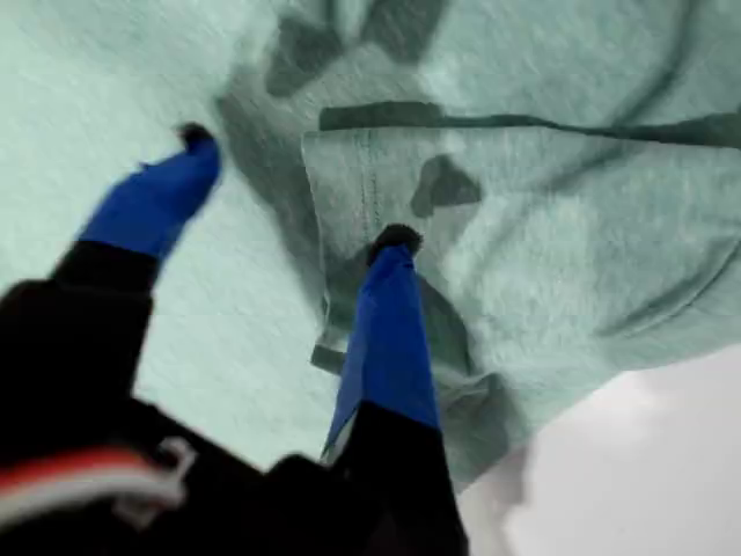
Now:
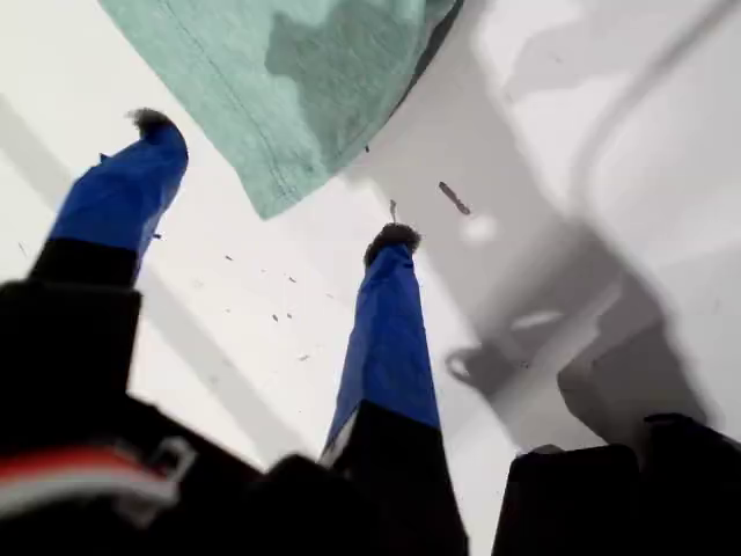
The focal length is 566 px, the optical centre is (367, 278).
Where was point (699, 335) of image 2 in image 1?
out of view
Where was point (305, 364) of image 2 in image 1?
out of view
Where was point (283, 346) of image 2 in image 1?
out of view
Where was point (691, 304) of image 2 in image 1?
out of view
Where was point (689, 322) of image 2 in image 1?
out of view
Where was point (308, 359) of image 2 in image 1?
out of view
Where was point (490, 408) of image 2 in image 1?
out of view
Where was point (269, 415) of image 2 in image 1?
out of view
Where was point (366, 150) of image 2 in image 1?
hidden
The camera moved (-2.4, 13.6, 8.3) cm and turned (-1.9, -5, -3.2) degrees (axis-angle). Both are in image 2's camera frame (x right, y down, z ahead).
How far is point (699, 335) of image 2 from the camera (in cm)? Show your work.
In image 1: out of view, so can't triangulate
Estimated depth ≈ 19.3 cm
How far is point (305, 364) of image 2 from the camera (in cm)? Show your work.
In image 1: out of view, so can't triangulate
Estimated depth ≈ 27.9 cm
